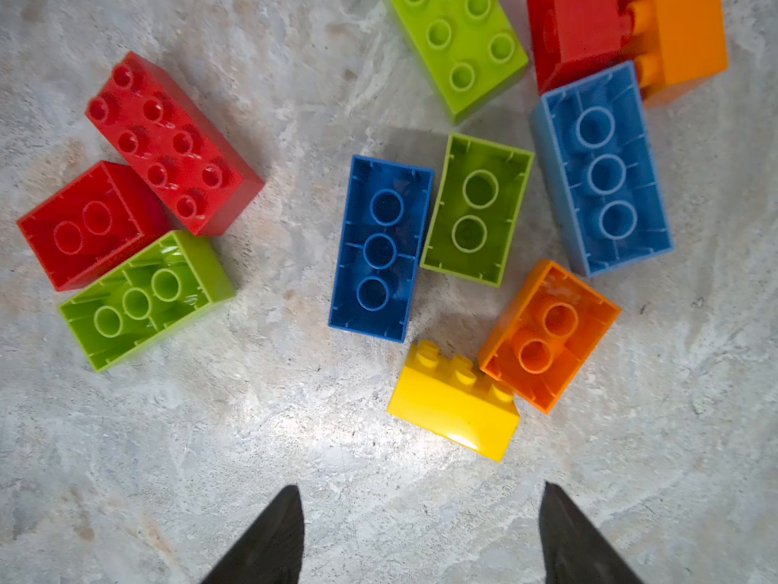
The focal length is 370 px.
<question>How long is the yellow brick at (449, 398), in m? Just the number.</question>
<answer>0.05</answer>
